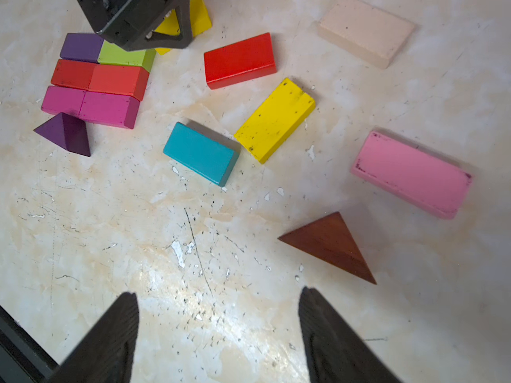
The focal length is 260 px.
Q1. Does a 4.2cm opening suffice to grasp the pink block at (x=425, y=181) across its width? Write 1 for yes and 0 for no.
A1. 1

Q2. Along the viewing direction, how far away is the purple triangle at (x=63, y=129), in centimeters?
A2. about 25.9cm

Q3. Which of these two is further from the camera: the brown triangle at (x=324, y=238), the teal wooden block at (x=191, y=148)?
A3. the teal wooden block

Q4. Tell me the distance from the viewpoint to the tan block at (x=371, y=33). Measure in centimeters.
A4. about 19.8cm

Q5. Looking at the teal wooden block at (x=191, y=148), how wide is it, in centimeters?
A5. about 2.8cm

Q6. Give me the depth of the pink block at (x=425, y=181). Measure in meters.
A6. about 0.167m

